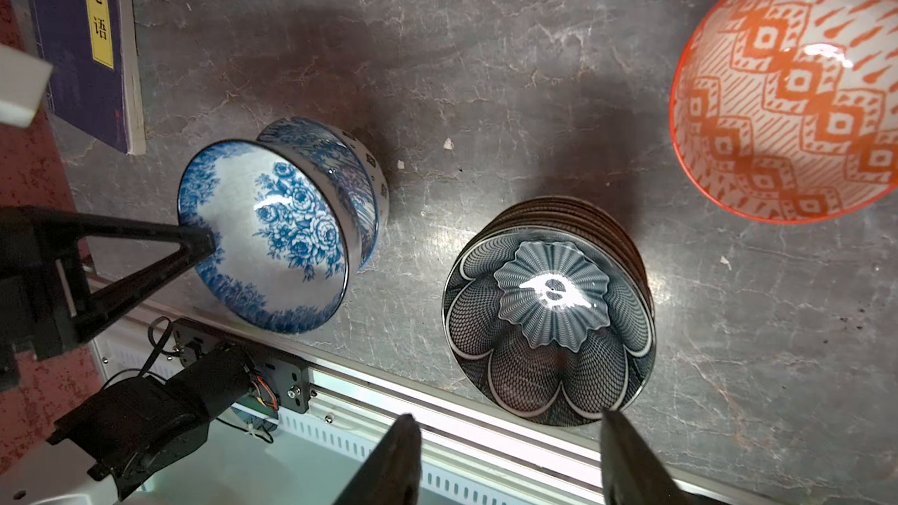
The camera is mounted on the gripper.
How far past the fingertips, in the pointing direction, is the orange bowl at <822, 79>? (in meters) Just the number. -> 0.157
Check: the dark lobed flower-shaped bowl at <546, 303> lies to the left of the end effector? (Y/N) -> N
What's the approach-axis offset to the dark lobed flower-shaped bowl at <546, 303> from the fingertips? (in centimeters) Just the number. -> 13.4
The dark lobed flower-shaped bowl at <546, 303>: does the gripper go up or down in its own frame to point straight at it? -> down
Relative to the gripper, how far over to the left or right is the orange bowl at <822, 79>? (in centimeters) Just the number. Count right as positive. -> 17.5
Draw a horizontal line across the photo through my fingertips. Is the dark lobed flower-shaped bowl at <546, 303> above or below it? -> above
